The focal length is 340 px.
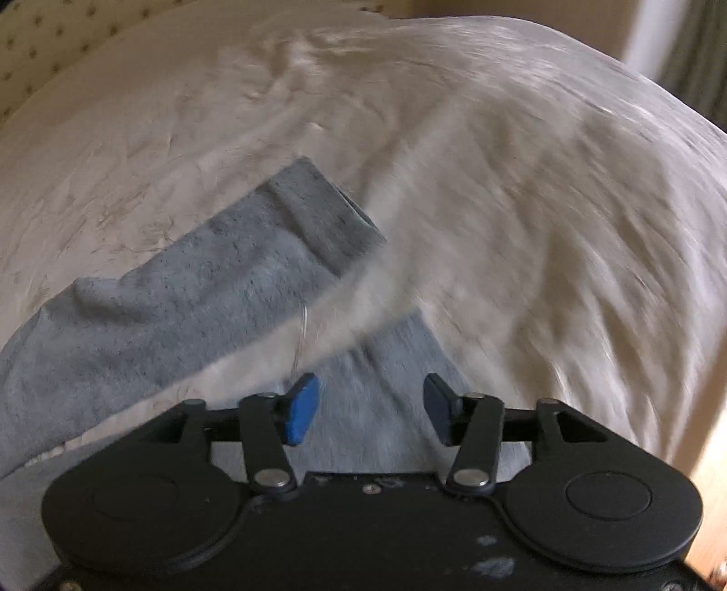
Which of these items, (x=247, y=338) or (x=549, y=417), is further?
(x=247, y=338)

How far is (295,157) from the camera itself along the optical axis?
0.922ft

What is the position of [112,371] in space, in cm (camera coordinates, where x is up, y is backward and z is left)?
(-4.5, -21.1, 20.9)

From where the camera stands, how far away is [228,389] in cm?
20.2

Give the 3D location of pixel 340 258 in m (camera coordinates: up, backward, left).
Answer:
(0.039, -0.233, 0.022)

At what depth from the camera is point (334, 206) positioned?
24.9cm

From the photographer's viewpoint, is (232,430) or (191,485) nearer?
(191,485)

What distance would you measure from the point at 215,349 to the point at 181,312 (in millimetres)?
47

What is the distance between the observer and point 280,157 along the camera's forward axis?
285 millimetres

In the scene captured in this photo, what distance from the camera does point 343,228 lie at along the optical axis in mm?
241

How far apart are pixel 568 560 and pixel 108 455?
0.300ft

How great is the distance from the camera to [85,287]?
0.238m

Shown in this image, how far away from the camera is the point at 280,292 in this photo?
22.6 centimetres

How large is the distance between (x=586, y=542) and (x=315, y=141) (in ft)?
1.097

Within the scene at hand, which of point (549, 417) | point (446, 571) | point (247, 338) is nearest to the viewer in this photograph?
point (446, 571)

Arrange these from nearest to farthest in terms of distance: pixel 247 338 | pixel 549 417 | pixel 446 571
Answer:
pixel 446 571
pixel 549 417
pixel 247 338

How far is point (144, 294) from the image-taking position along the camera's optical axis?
0.780 ft

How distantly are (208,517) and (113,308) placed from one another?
0.278 meters

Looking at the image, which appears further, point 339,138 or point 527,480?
point 339,138

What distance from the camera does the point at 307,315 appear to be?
219 mm

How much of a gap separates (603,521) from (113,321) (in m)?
0.326

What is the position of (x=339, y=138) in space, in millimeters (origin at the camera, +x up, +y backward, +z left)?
(164, -285, 30)

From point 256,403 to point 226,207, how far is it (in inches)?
9.19
